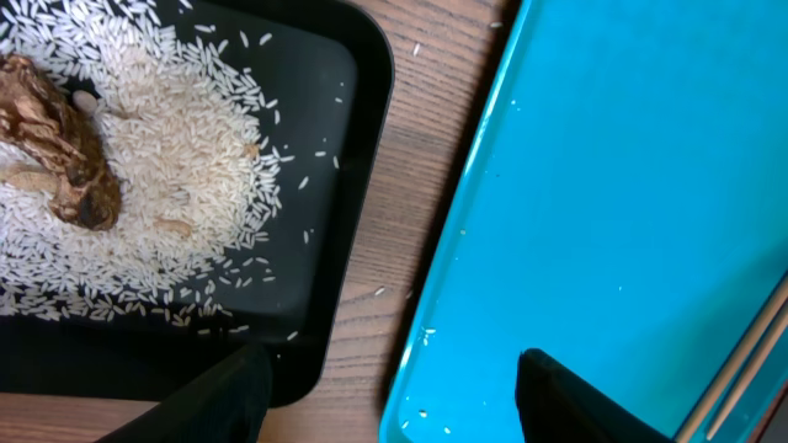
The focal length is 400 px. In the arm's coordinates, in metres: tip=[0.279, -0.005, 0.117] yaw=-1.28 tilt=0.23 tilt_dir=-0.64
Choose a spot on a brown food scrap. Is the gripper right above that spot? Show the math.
Brown food scrap: pixel (44, 128)
Spot straight below the gripper: (356, 232)
Error right in the picture ≈ -0.119 m
Error up in the picture ≈ 0.047 m
Picture right, in the arm's axes = (cos(yaw), sin(yaw)) = (cos(-1.28), sin(-1.28)) = (0.287, -0.958)
Picture up, in the arm's axes = (-sin(yaw), cos(yaw)) = (0.958, 0.287)
Move = error right × picture right + error up × picture up = -0.119 × (0.287, -0.958) + 0.047 × (0.958, 0.287) = (0.011, 0.127) m
Goal = tip + move = (0.279, -0.005) + (0.011, 0.127) = (0.290, 0.122) m
Length of the move = √(0.011² + 0.127²) = 0.127 m
Lined up (within 0.02 m)? 0.127 ≥ 0.02, so no
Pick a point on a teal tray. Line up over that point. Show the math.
Teal tray: pixel (611, 260)
Spot straight below the gripper: (356, 232)
Error right in the picture ≈ 0.163 m
Error up in the picture ≈ -0.038 m
Picture right, in the arm's axes = (cos(yaw), sin(yaw)) = (cos(-1.28), sin(-1.28)) = (0.287, -0.958)
Picture up, in the arm's axes = (-sin(yaw), cos(yaw)) = (0.958, 0.287)
Move = error right × picture right + error up × picture up = 0.163 × (0.287, -0.958) + (-0.038) × (0.958, 0.287) = (0.010, -0.167) m
Goal = tip + move = (0.279, -0.005) + (0.010, -0.167) = (0.289, -0.172) m
Length of the move = √(0.010² + (-0.167)²) = 0.167 m
Lined up before moving (within 0.02 m)? 0.167 ≥ 0.02, so no
